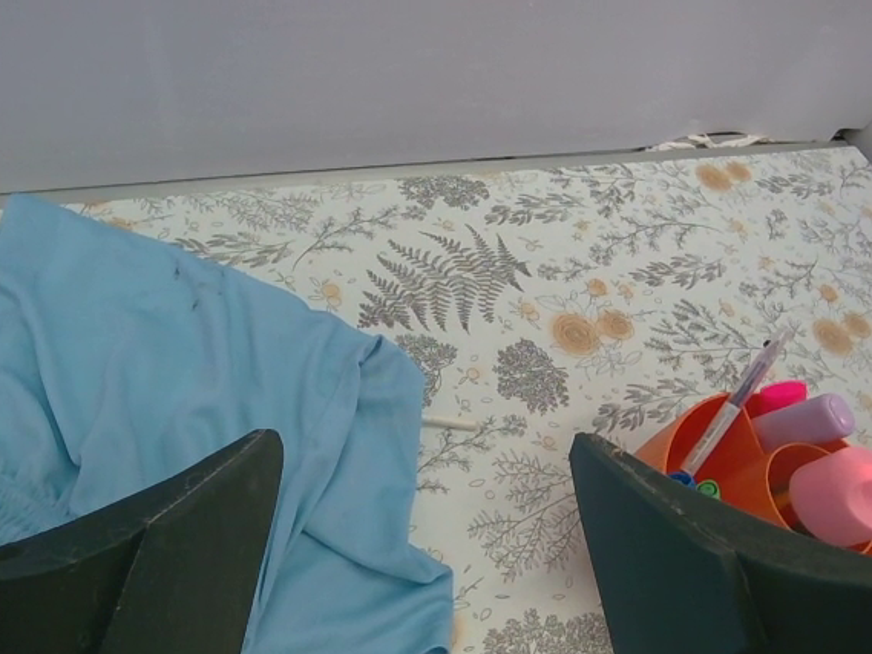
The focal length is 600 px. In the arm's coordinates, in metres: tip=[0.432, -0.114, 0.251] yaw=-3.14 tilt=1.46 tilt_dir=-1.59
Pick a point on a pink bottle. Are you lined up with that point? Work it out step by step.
Pink bottle: pixel (852, 498)
Going straight down, the gripper lands at: (336, 617)
Offset right in the picture ≈ 0.214 m
Offset up in the picture ≈ 0.035 m
Picture right, in the arm's axes = (cos(yaw), sin(yaw)) = (cos(-3.14), sin(-3.14)) = (-1.000, -0.002)
Picture up, in the arm's axes = (-sin(yaw), cos(yaw)) = (0.002, -1.000)
Move = offset right × picture right + offset up × picture up = 0.214 × (-1.000, -0.002) + 0.035 × (0.002, -1.000) = (-0.214, -0.035) m
Goal = tip + move = (0.432, -0.114) + (-0.214, -0.035) = (0.218, -0.149) m
Distance to move = √((-0.214)² + (-0.035)²) = 0.217 m
Lined up (within 0.02 m)? 0.217 ≥ 0.02, so no
